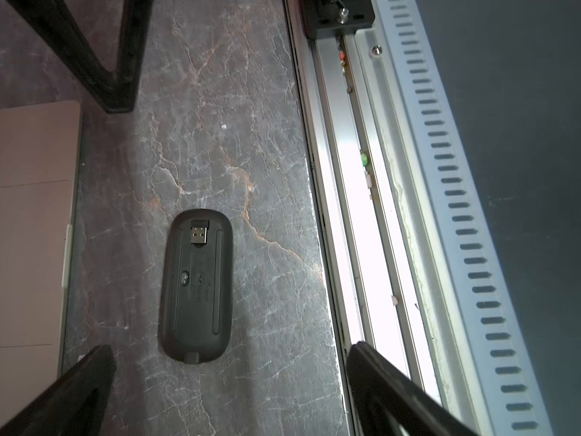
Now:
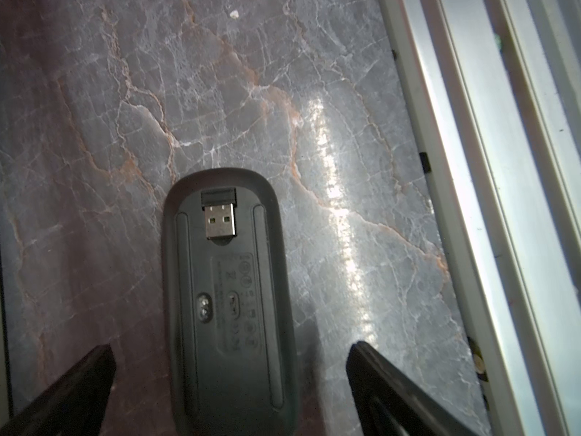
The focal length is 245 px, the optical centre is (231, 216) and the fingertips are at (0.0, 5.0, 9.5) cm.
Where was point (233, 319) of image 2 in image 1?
[198, 286]
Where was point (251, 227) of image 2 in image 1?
[214, 240]
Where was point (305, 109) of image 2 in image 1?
[256, 182]
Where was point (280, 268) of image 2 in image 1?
[228, 264]
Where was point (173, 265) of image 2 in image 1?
[172, 255]
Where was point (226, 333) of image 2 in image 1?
[194, 292]
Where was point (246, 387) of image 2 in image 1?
[200, 320]
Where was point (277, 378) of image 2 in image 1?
[217, 318]
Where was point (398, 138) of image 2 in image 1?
[304, 204]
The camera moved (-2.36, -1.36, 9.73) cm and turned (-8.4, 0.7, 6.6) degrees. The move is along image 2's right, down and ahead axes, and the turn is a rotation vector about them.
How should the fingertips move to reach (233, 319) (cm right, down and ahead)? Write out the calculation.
In image 1: (198, 286)
Lens distortion: small
Without the rotation = (198, 286) rotated by (8.4, -0.7, -6.6) degrees = (202, 252)
Disparity in y = 252 - 319 = -67 px
Pixels from centre = 252 - 216 = 36 px
Depth = (focal length * move down - pixels from centre * move ahead) / disparity = (245 * (-1.36) - 36 * 9.73) / (-67) = (-333.2 - 350.28) / (-67) = -683.48 / (-67) = 10.2 cm
Right of the camera: about 0.1 cm
Down from the camera: about 4.0 cm
Offset = (right, down, depth) - fingertips = (0.1, 4.0, 10.2) - (0.0, 5.0, 9.5) = (0.1, -1.0, 0.7) cm
Would closing now pinch that exact spot? maybe
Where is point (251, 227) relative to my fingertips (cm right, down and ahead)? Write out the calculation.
In image 1: (214, 240)
Lens distortion: small
Without the rotation = (214, 240) rotated by (8.4, -0.7, -6.6) degrees = (212, 206)
Disparity in x = 212 - 251 = -39 px
Pixels from centre = 212 - 231 = -19 px
Depth = (focal length * move right - pixels from centre * move ahead) / disparity = (245 * (-2.36) - (-19) * 9.73) / (-39) = (-578.2 - (-184.87)) / (-39) = -393.33 / (-39) = 10.1 cm
Right of the camera = (x - centre x) * depth / focal length = (251 - 231) * 10.1 / 245 = 0.8 cm
Down from the camera = (y - centre y) * depth / focal length = (227 - 216) * 10.1 / 245 = 0.5 cm
Offset = (right, down, depth) - fingertips = (0.8, 0.5, 10.1) - (0.0, 5.0, 9.5) = (0.8, -4.5, 0.6) cm
Would closing now pinch that exact spot? no
